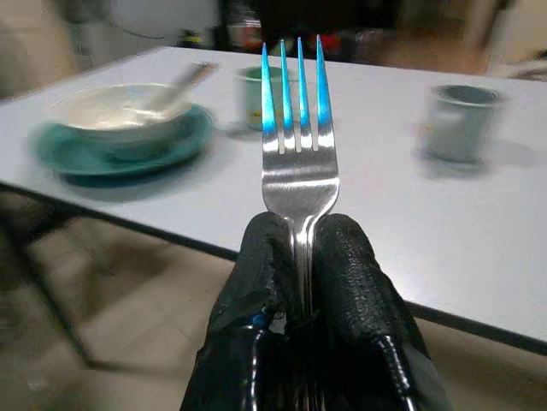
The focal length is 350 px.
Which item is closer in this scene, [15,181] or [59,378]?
[15,181]

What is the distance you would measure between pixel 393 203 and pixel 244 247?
0.31 metres

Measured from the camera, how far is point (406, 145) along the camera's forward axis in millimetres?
456

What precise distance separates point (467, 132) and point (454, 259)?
18.3 centimetres

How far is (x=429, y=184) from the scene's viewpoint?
0.38 metres

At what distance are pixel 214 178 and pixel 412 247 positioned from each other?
8.86 inches

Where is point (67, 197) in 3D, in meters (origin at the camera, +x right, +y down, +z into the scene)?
(-0.230, -0.004, 0.390)

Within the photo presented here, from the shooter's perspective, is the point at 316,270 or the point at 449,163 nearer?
the point at 316,270

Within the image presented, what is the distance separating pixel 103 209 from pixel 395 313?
0.37 m

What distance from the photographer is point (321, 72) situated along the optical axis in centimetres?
13.8

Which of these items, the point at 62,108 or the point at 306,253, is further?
the point at 62,108

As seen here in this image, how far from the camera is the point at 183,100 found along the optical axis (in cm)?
46.2

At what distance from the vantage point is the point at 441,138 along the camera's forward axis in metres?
0.41

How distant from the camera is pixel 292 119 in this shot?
0.407ft

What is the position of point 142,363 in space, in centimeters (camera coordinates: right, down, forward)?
(-33.6, 42.0, 89.7)

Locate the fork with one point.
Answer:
(298, 145)

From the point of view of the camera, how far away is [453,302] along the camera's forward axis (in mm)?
256

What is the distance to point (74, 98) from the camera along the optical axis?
439 mm
